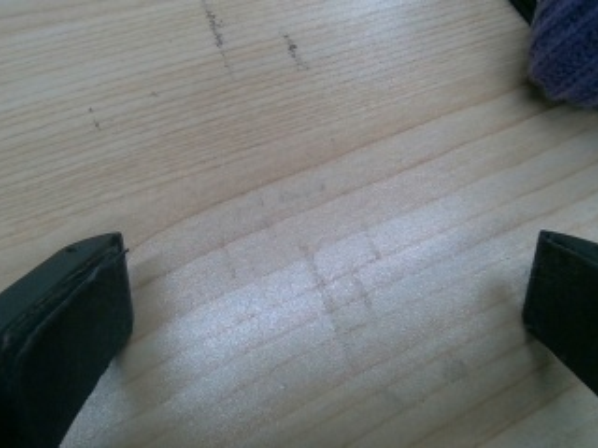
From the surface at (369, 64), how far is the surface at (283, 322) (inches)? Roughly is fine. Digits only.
3
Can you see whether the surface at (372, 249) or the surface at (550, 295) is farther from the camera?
surface at (372, 249)
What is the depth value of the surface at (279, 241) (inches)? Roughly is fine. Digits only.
4
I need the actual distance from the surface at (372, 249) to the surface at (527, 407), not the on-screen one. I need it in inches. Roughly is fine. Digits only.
2
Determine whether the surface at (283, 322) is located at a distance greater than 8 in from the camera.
no
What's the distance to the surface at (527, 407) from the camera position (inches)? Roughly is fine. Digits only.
4
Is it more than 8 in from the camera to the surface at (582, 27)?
no
